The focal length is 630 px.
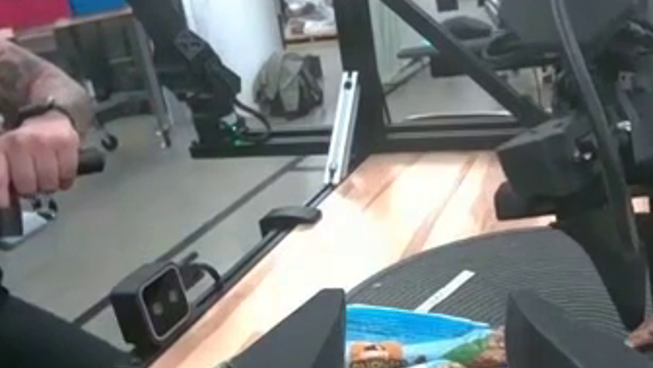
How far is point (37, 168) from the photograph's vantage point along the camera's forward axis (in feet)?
1.81

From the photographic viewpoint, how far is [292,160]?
0.88m

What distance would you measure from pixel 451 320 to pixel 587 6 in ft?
0.64

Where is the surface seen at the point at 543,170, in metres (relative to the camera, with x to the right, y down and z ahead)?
(0.115, -0.007, 0.328)

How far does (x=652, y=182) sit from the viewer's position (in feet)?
1.01

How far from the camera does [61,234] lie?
3005 millimetres

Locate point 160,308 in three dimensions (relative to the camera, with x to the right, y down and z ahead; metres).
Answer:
(-0.114, 0.086, 0.440)

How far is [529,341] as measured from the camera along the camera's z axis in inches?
3.56

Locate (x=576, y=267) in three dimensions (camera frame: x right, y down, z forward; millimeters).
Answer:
(184, 62, 452)

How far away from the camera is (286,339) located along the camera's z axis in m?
0.08

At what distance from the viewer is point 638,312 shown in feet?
1.16

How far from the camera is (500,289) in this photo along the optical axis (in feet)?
1.45

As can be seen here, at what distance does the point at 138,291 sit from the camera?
42.2 centimetres
